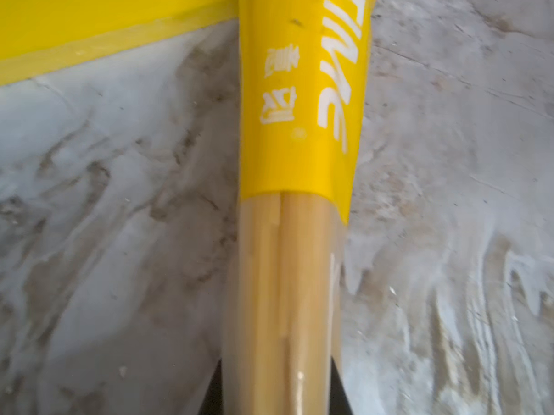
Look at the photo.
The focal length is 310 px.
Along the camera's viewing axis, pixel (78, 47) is 153 mm out.
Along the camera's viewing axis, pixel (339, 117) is 78 mm out.
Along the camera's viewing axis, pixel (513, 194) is 176 mm out.
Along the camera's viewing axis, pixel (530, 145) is 194 mm out.
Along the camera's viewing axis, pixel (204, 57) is 172 mm out.
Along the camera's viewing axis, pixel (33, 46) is 144 mm out.
